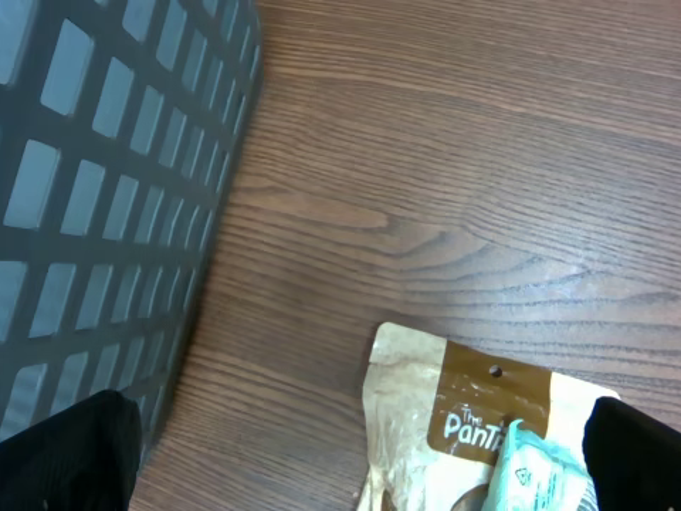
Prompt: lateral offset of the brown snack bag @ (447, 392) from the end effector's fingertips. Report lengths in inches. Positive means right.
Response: +2

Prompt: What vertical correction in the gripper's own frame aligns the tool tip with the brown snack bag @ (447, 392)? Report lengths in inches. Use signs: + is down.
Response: +5

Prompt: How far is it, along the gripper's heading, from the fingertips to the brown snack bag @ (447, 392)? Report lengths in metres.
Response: 0.14

